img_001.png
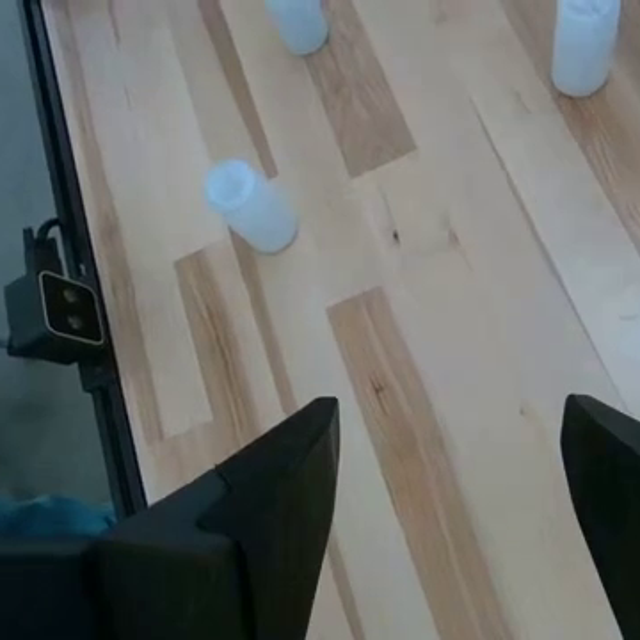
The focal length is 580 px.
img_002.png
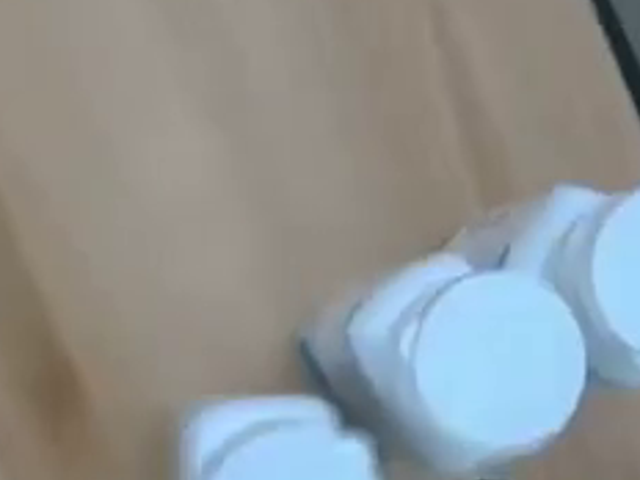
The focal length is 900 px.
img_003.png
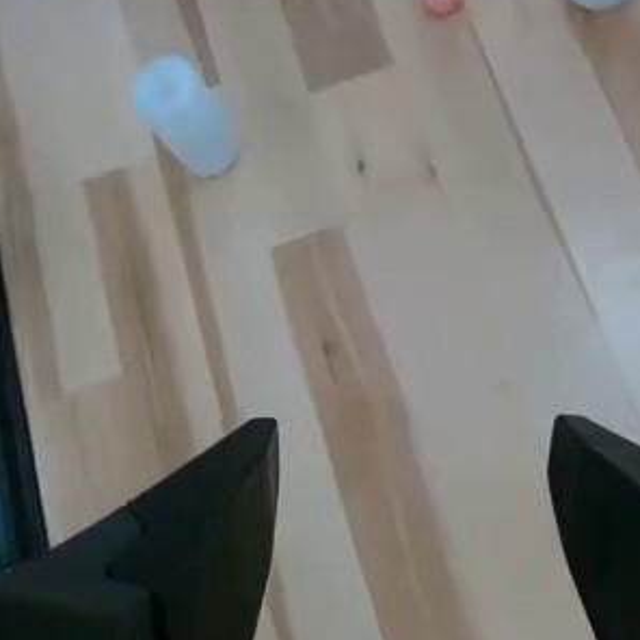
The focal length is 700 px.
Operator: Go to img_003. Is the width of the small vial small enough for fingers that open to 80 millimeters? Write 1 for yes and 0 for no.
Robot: 1
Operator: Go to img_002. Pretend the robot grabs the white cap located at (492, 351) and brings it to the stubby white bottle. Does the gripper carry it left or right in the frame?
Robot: right
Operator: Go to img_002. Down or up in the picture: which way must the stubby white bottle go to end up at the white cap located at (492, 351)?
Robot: down
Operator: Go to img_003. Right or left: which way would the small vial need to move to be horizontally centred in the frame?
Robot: right
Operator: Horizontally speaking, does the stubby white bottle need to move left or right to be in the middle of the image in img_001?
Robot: left
